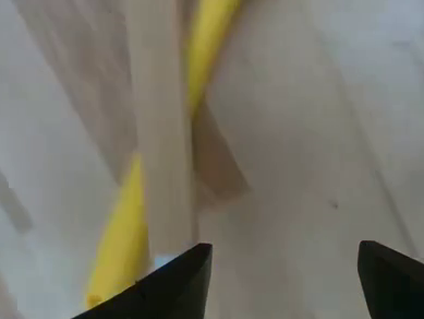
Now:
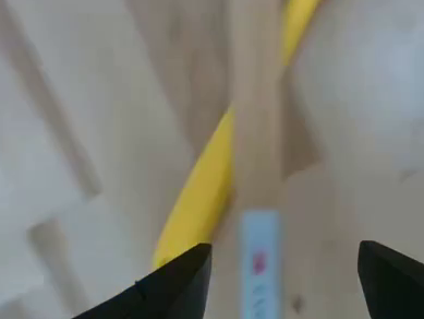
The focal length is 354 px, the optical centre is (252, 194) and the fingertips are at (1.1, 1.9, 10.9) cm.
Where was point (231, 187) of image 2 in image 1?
[145, 229]
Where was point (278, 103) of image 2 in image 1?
[187, 132]
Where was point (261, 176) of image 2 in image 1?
[173, 213]
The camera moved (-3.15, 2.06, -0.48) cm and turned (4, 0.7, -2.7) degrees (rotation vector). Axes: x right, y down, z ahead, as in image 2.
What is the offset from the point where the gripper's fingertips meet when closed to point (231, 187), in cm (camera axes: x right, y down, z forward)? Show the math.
Match in image 1: (145, 229)
Lens distortion: small
Without the rotation = (145, 229) rotated by (-4, -0.7, 2.7) degrees = (137, 249)
Disparity in x = 137 − 231 = -94 px
Pixels from centre = 137 − 252 = -115 px
Depth = (focal length × move right − pixels from centre × move ahead) / disparity = (354 × (-3.15) − (-115) × (-0.48)) / (-94) = (-1115.1 − 55.2) / (-94) = -1170.3 / (-94) = 12.4 cm
Right of the camera = (x − centre x) × depth / focal length = (231 − 252) × 12.4 / 354 = -0.7 cm
Down from the camera = (y − centre y) × depth / focal length = (187 − 194) × 12.4 / 354 = -0.2 cm
From the fingertips = (right, down, depth) − fingertips = (-0.7, -0.2, 12.4) − (1.1, 1.9, 10.9) = (-1.8, -2.1, 1.5) cm
Between the fingers? no
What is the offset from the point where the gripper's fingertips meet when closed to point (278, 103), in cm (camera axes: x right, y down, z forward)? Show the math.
Match in image 1: (187, 132)
Lens distortion: small
Without the rotation = (187, 132) rotated by (-4, -0.7, 2.7) degrees = (186, 154)
Disparity in x = 186 − 278 = -92 px
Pixels from centre = 186 − 252 = -66 px
Depth = (focal length × move right − pixels from centre × move ahead) / disparity = (354 × (-3.15) − (-66) × (-0.48)) / (-92) = (-1115.1 − 31.68) / (-92) = -1146.78 / (-92) = 12.5 cm
Right of the camera = (x − centre x) × depth / focal length = (278 − 252) × 12.5 / 354 = 0.9 cm
Down from the camera = (y − centre y) × depth / focal length = (103 − 194) × 12.5 / 354 = -3.2 cm
From the fingertips = (right, down, depth) − fingertips = (0.9, -3.2, 12.5) − (1.1, 1.9, 10.9) = (-0.2, -5.1, 1.6) cm
Between the fingers? no
